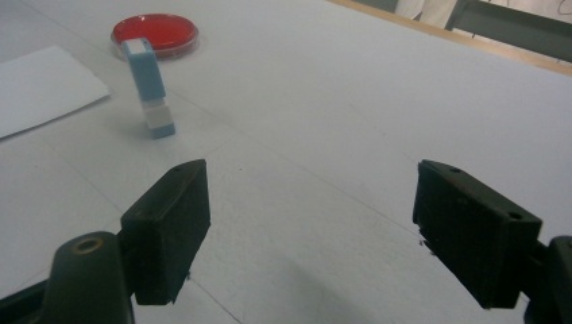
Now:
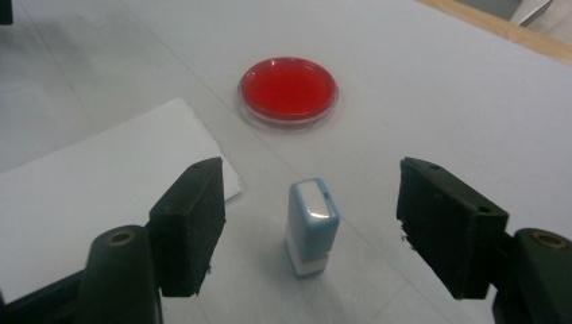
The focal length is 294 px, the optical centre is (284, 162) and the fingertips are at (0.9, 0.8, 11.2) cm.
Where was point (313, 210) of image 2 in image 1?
[134, 50]
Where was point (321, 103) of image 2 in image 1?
[184, 38]
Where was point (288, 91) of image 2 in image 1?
[155, 33]
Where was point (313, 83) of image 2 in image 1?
[177, 28]
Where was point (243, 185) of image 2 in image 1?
[112, 91]
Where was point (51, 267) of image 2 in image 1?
out of view
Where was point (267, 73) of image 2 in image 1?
[138, 24]
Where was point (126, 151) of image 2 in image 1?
out of view
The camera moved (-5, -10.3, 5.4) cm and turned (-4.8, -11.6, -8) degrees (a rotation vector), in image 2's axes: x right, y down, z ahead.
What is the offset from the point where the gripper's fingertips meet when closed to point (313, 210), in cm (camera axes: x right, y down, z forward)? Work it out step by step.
Same point in image 1: (134, 50)
Lens distortion: small
Without the rotation = (134, 50) rotated by (4.8, 11.6, 8) degrees = (216, 15)
Shift in y = 15 - 210 = -195 px
Pixels from centre = 15 - 162 = -147 px
Depth = (focal length * move down - pixels from centre * move ahead) / shift = (294 * (-10.3) - (-147) * 5.4) / (-195) = (-3028.2 - (-793.8)) / (-195) = -2234.4 / (-195) = 11.5 cm
Right of the camera = (x - centre x) * depth / focal length = (313 - 284) * 11.5 / 294 = 1.1 cm
Down from the camera = (y - centre y) * depth / focal length = (210 - 162) * 11.5 / 294 = 1.9 cm
Offset = (right, down, depth) - fingertips = (1.1, 1.9, 11.5) - (0.9, 0.8, 11.2) = (0.2, 1.1, 0.3) cm
Between the fingers? maybe
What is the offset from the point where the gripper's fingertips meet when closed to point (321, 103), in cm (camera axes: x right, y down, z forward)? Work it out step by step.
Same point in image 1: (184, 38)
Lens distortion: small
Without the rotation = (184, 38) rotated by (4.8, 11.6, 8) degrees = (264, 5)
Shift in y = 5 - 103 = -98 px
Pixels from centre = 5 - 162 = -157 px
Depth = (focal length * move down - pixels from centre * move ahead) / shift = (294 * (-10.3) - (-157) * 5.4) / (-98) = (-3028.2 - (-847.8)) / (-98) = -2180.4 / (-98) = 22.2 cm
Right of the camera = (x - centre x) * depth / focal length = (321 - 284) * 22.2 / 294 = 2.8 cm
Down from the camera = (y - centre y) * depth / focal length = (103 - 162) * 22.2 / 294 = -4.5 cm
Offset = (right, down, depth) - fingertips = (2.8, -4.5, 22.2) - (0.9, 0.8, 11.2) = (1.9, -5.3, 11.0) cm
Between the fingers? no
